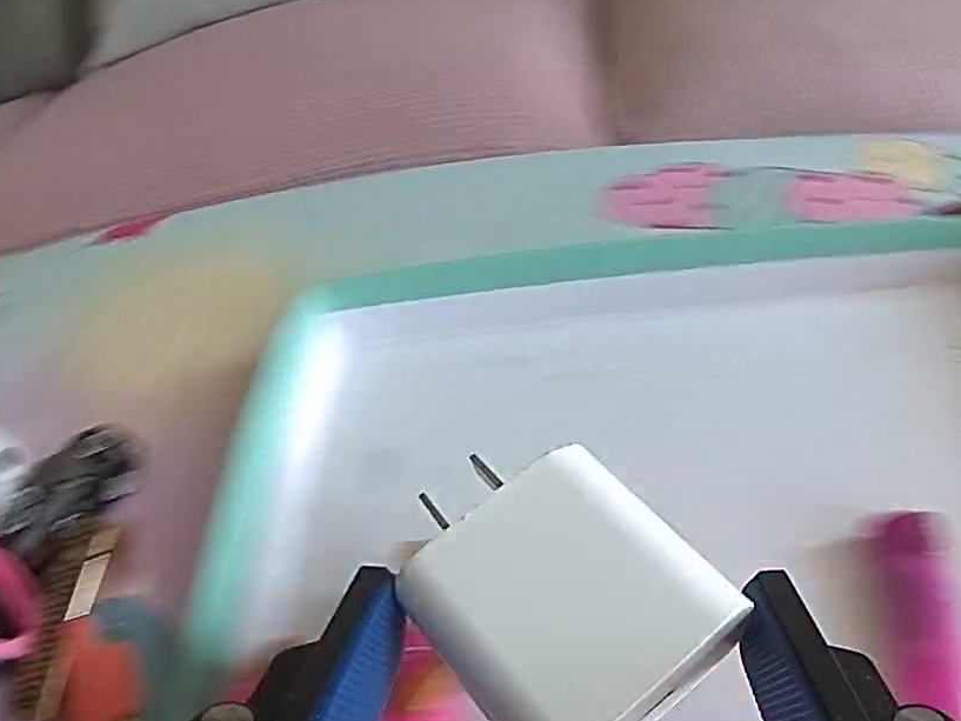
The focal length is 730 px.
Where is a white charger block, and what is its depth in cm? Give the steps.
Pixel: (566, 605)
Edges: (468, 693), (668, 527)
Size in pixels = sqrt((668 - 468)^2 + (693 - 527)^2) = 260 px
Real size: about 4.0 cm
Depth = focal length * real size / size in pixels = 730 * 4.0 / 260 = 11.2 cm
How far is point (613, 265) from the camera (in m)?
0.255
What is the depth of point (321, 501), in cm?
22.9
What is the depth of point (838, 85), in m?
0.410
